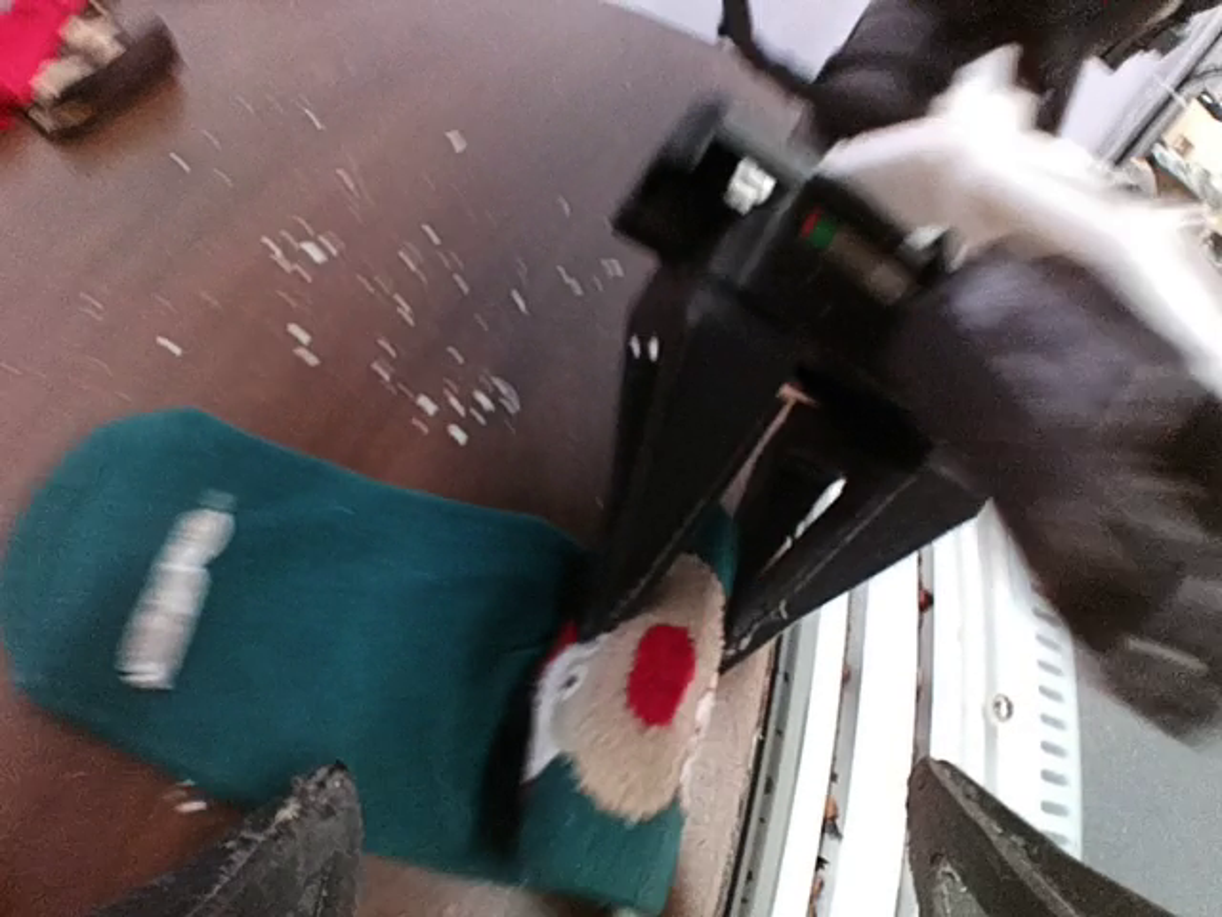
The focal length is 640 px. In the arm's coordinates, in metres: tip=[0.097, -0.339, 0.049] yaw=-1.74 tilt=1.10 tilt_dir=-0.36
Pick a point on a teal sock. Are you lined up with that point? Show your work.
Teal sock: at (375, 629)
Where the gripper would land if lowered vertically: (635, 805)
Offset right in the image ≈ -0.048 m
Offset up in the image ≈ 0.038 m
Image right, in the arm's axes = (cos(yaw), sin(yaw)) = (cos(-1.74), sin(-1.74)) = (-0.168, -0.986)
Image up, in the arm's axes = (-sin(yaw), cos(yaw)) = (0.986, -0.168)
Move = offset right × image right + offset up × image up = -0.048 × (-0.168, -0.986) + 0.038 × (0.986, -0.168) = (0.046, 0.041) m
Target = tip + move = (0.097, -0.339) + (0.046, 0.041) = (0.143, -0.298) m
Length of the move = √(0.046² + 0.041²) = 0.062 m
Lined up (within 0.02 m)? 0.062 ≥ 0.02, so no
